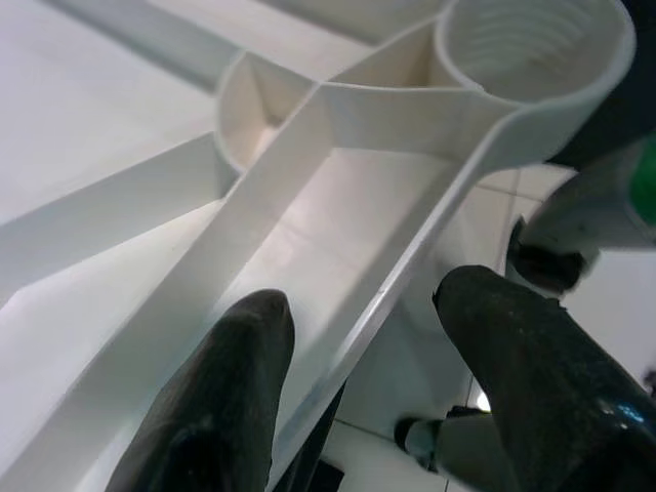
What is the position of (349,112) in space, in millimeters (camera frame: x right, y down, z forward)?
(4, -45, 141)

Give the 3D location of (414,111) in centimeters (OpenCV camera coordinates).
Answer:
(2.5, -4.3, 13.3)

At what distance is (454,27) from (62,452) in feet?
0.555

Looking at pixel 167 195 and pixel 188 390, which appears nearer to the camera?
pixel 188 390

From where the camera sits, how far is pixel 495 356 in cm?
7.6

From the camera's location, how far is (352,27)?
0.517 ft

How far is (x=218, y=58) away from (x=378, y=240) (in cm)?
8.8

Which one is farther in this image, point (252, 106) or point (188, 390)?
point (252, 106)

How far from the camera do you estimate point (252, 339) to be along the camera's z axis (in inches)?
2.89

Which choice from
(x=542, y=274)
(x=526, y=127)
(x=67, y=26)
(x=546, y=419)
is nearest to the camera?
(x=546, y=419)

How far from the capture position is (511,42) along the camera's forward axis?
0.454ft

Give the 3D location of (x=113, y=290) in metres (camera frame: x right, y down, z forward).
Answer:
(-0.071, 0.014, 0.131)

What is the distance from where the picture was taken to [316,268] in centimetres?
13.7

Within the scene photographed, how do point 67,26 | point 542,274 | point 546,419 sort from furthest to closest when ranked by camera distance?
point 542,274 > point 67,26 > point 546,419

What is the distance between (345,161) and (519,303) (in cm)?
9.0

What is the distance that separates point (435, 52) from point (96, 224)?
124 millimetres

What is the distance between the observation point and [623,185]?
0.323 meters

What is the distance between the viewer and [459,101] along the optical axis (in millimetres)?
121

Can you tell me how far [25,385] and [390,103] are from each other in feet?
0.439

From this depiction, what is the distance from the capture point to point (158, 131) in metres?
0.142

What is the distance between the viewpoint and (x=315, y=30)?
0.159m
